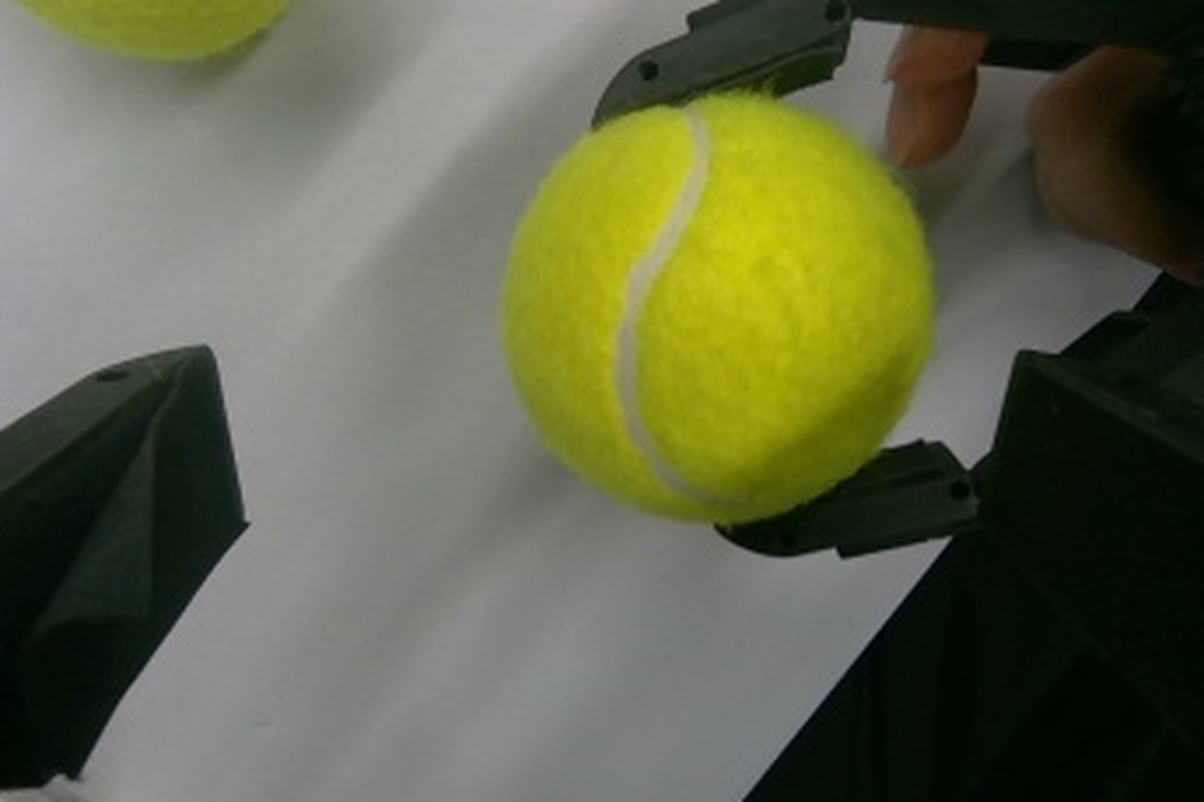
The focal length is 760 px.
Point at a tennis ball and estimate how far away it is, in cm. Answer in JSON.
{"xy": [719, 299], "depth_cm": 9.4}
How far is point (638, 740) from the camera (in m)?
0.197
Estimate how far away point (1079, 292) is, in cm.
20.4
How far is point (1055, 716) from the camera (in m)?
0.266
